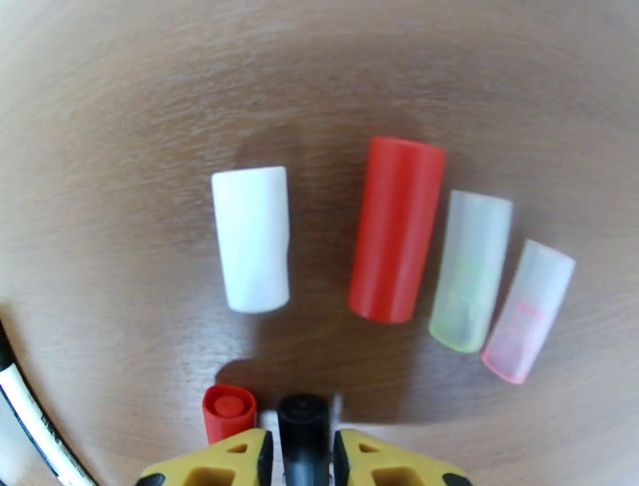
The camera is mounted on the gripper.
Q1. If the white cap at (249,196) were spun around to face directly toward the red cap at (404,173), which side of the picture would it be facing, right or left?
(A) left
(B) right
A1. B

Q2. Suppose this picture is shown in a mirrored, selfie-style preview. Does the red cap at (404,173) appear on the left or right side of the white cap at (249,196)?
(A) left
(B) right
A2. A

